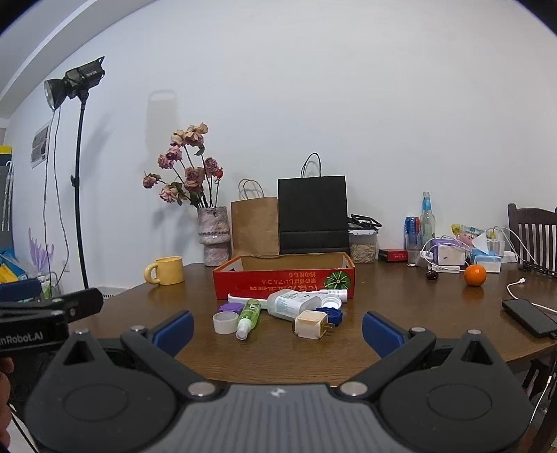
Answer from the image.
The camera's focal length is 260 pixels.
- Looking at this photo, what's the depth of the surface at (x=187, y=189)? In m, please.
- 0.920 meters
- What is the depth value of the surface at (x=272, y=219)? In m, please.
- 1.005 meters
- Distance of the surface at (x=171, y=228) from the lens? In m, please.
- 1.180 meters
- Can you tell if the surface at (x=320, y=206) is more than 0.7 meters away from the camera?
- yes
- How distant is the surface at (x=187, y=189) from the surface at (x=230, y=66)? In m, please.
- 0.674 meters
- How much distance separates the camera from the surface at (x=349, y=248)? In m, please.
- 0.933 meters
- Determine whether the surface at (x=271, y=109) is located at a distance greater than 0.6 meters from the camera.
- yes
